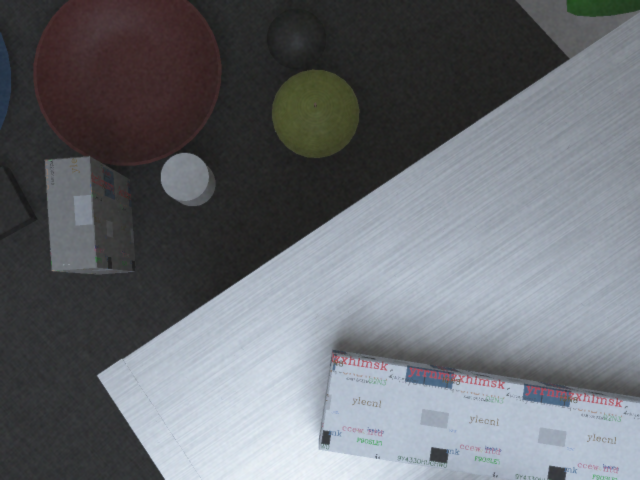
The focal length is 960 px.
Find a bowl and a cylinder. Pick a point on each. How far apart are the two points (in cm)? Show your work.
Bowl: pixel (127, 77), depth ~ 93.8 cm
Cylinder: pixel (188, 179), depth ~ 88.1 cm
Gap across the image ~ 12.4 cm
Depth gap = 93.8 - 88.1 = 5.7 cm
Distance = sqrt(gap across the image**2 + depth gap**2) = sqrt(12.4**2 + 5.7**2) = 13.6 cm
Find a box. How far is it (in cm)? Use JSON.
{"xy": [89, 217], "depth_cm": 77.1}
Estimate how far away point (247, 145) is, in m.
0.939
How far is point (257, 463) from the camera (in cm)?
50.5
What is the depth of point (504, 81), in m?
0.942
